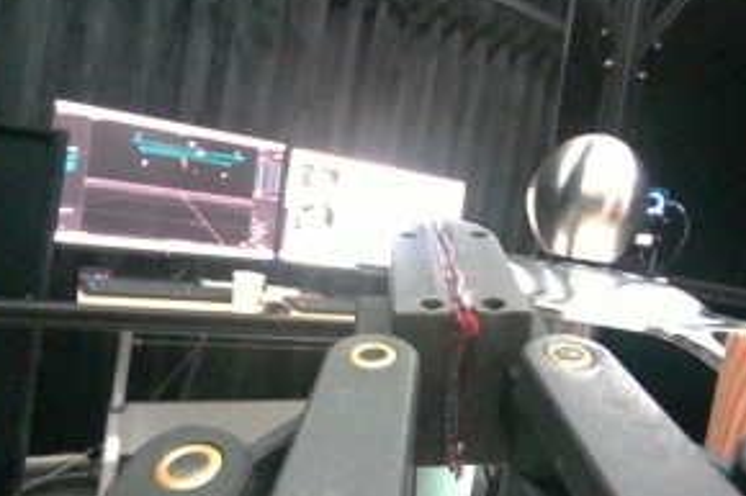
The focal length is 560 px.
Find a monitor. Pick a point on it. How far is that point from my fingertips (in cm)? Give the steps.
Where the fingertips would meet: pixel (435, 260), depth ~ 11.2 cm
Monitor: pixel (171, 183), depth ~ 149.4 cm
Ahead = object depth - fingertip depth = 149.4 - 11.2 = 138.2 cm
Right of the fingertips ~ -58.6 cm
Down from the fingertips ~ -18.1 cm
Total distance = sqrt(ahead**2 + right**2 + down**2) = sqrt(138.2**2 + (-58.6)**2 + (-18.1)**2) = 151.2 cm
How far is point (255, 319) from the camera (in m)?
1.109
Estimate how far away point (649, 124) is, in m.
1.485
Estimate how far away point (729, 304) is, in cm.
121.1
